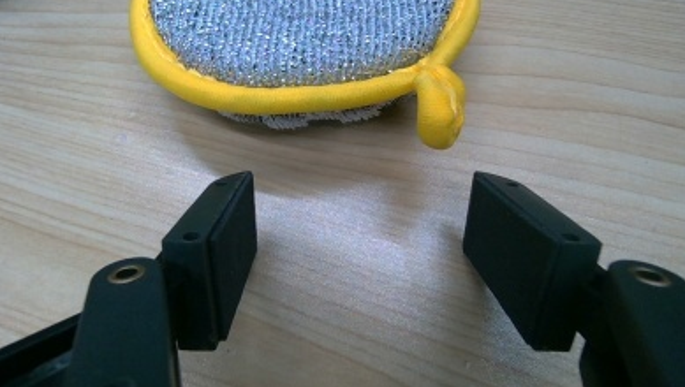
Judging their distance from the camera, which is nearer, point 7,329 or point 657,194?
point 7,329

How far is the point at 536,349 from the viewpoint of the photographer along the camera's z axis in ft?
0.24

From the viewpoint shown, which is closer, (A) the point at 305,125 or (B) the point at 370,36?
(B) the point at 370,36

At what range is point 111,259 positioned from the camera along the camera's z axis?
0.353 ft

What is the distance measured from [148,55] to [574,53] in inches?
5.95

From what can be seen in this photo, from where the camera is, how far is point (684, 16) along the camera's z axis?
158mm

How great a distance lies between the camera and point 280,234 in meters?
0.11

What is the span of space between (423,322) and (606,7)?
15.4 cm

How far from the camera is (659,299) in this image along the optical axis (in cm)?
5.8

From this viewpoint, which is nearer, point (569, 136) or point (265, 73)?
point (265, 73)

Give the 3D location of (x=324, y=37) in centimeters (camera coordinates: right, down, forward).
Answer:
(-0.5, -4.4, 10.6)

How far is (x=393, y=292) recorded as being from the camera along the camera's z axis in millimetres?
104

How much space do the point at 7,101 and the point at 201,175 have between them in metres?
0.08

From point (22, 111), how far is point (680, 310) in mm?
184

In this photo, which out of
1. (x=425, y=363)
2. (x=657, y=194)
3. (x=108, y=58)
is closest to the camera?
(x=425, y=363)

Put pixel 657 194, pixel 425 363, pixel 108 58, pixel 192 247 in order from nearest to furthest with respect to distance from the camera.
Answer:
pixel 192 247, pixel 425 363, pixel 657 194, pixel 108 58

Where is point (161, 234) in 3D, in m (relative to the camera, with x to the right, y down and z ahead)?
(-0.053, 0.012, 0.111)

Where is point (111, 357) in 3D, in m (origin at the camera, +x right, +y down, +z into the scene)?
(-0.029, 0.020, 0.047)

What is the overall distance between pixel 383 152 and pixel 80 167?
98 millimetres

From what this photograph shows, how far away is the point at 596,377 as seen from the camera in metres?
0.06

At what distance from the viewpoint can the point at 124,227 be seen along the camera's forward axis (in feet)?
0.37

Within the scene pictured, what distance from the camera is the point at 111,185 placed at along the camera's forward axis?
118 mm

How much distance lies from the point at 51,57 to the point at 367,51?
126mm
